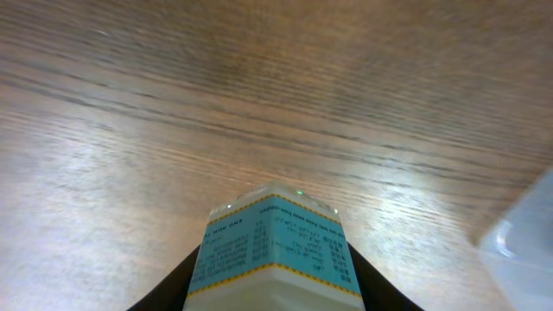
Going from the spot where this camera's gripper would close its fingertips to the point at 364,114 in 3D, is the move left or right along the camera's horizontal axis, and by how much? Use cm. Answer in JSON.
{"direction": "right", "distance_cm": 4.2}

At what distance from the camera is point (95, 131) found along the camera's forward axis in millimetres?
140

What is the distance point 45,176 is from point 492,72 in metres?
0.23

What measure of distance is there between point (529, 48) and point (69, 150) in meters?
0.22

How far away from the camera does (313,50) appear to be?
0.12m

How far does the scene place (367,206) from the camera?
0.16 meters

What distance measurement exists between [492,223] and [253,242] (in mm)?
164

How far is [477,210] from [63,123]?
227 millimetres

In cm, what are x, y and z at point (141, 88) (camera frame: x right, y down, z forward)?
(-6.3, -3.1, 12.9)

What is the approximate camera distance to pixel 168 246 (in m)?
0.18

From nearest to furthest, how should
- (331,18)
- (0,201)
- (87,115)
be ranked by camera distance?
(331,18)
(87,115)
(0,201)

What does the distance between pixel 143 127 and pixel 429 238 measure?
0.574 ft

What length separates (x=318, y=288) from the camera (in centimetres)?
6.1

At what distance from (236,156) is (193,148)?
0.87 inches

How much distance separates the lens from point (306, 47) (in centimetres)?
12.0

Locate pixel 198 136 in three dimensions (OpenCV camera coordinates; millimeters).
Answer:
(-40, -10, 141)

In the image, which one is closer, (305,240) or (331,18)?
(305,240)

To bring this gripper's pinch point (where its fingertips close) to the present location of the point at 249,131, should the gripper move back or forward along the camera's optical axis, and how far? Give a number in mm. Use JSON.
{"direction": "forward", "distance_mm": 44}

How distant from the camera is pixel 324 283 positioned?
0.208 ft

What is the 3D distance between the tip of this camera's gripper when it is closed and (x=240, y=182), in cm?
6.5

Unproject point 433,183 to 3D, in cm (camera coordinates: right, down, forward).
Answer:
(8.4, 1.5, 15.1)

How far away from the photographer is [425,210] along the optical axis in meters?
0.16

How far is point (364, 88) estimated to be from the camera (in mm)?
128

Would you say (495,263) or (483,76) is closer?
(483,76)

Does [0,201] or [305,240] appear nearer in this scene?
[305,240]

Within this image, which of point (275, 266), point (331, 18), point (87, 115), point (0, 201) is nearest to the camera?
point (275, 266)

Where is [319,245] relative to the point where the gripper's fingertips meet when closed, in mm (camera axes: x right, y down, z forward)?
(11, -11, -24)
